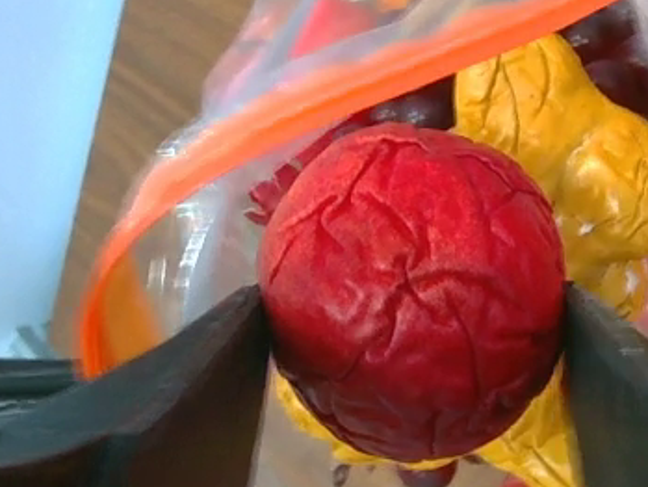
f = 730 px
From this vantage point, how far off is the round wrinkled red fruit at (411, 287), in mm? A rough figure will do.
121 mm.
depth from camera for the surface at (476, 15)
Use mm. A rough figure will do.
108 mm.
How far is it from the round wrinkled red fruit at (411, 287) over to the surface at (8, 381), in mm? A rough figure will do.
64 mm.
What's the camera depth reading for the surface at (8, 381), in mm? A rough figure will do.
120 mm.
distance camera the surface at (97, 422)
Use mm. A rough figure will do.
84 mm.
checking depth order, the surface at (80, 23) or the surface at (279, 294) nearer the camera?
The surface at (279, 294).
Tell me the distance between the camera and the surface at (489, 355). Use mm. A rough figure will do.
124 mm.
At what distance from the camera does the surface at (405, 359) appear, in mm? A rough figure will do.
124 mm.
